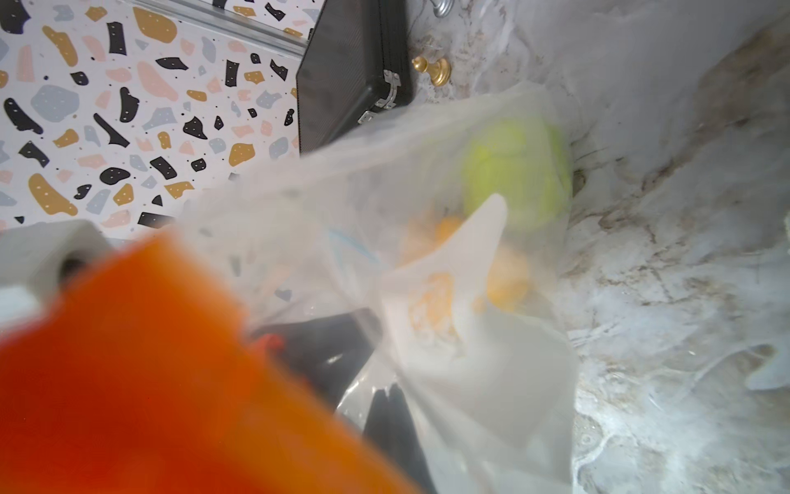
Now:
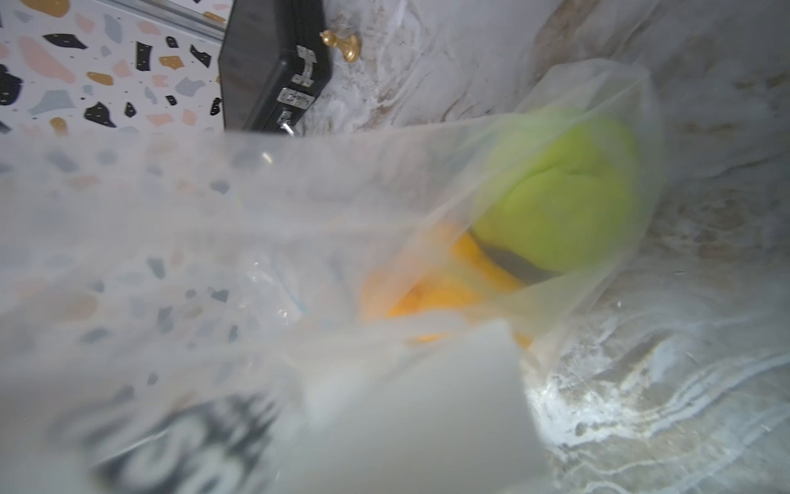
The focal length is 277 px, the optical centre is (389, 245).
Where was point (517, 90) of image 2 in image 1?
[666, 140]
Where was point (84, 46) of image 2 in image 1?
[186, 67]
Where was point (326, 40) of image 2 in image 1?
[417, 66]
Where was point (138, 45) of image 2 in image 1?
[228, 63]
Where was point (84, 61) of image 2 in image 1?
[185, 81]
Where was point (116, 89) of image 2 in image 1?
[209, 104]
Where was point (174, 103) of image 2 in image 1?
[254, 115]
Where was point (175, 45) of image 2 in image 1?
[258, 60]
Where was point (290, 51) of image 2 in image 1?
[377, 76]
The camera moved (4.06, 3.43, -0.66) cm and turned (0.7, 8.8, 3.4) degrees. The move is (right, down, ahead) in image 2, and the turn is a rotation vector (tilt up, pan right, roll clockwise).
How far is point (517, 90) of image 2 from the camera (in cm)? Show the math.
Same point in image 1: (666, 140)
Lens distortion: small, but non-square pixels can throw off triangulation
Depth by eye ~ 18.1 cm
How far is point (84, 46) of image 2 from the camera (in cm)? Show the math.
Same point in image 1: (186, 67)
Lens distortion: small, but non-square pixels can throw off triangulation
Depth by eye ~ 50.6 cm
